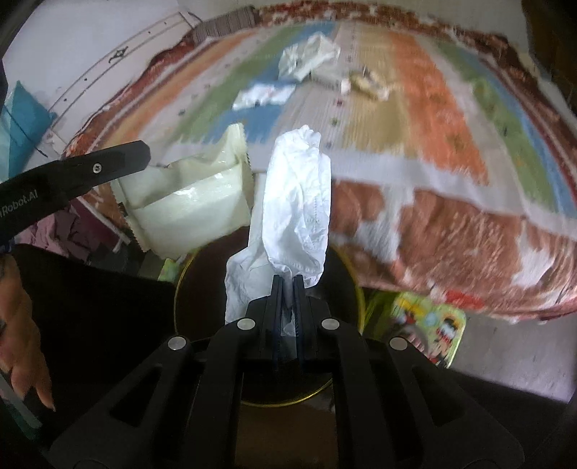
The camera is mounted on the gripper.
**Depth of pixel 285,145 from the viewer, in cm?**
13.0 cm

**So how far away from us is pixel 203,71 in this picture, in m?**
0.513 m

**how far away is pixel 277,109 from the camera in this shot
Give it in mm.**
321 mm

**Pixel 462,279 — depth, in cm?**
23.0 cm

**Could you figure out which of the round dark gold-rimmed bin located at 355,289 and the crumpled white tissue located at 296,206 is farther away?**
The round dark gold-rimmed bin

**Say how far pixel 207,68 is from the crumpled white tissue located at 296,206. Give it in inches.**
26.5 in

